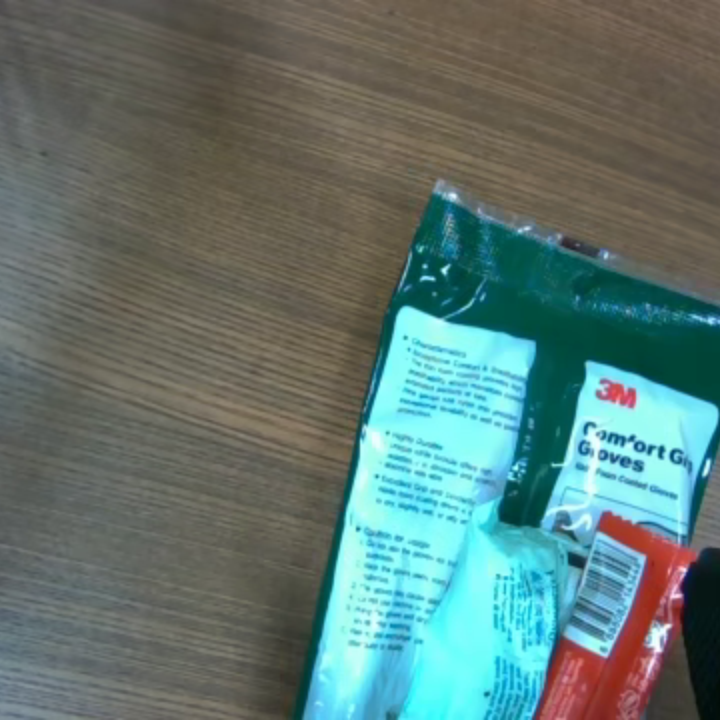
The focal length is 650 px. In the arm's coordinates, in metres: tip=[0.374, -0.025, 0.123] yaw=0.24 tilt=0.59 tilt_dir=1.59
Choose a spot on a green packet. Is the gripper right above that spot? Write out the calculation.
Green packet: pixel (551, 391)
Where the gripper would land: (286, 502)
Gap right in the image ≈ 0.092 m
Gap up in the image ≈ 0.040 m
Image right, in the arm's axes = (cos(yaw), sin(yaw)) = (cos(0.24), sin(0.24)) = (0.971, 0.238)
Image up, in the arm's axes = (-sin(yaw), cos(yaw)) = (-0.238, 0.971)
Move = gap right × image right + gap up × image up = 0.092 × (0.971, 0.238) + 0.040 × (-0.238, 0.971) = (0.080, 0.061) m
Target = tip + move = (0.374, -0.025) + (0.080, 0.061) = (0.454, 0.036) m
Distance to move = √(0.080² + 0.061²) = 0.101 m
Lined up (within 0.02 m)? 0.101 ≥ 0.02, so no
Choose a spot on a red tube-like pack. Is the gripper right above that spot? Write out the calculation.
Red tube-like pack: pixel (627, 617)
Where the gripper would land: (286, 502)
Gap right in the image ≈ 0.096 m
Gap up in the image ≈ -0.028 m
Image right, in the arm's axes = (cos(yaw), sin(yaw)) = (cos(0.24), sin(0.24)) = (0.971, 0.238)
Image up, in the arm's axes = (-sin(yaw), cos(yaw)) = (-0.238, 0.971)
Move = gap right × image right + gap up × image up = 0.096 × (0.971, 0.238) + (-0.028) × (-0.238, 0.971) = (0.100, -0.004) m
Target = tip + move = (0.374, -0.025) + (0.100, -0.004) = (0.474, -0.029) m
Distance to move = √(0.100² + (-0.004)²) = 0.100 m
Lined up (within 0.02 m)? 0.100 ≥ 0.02, so no
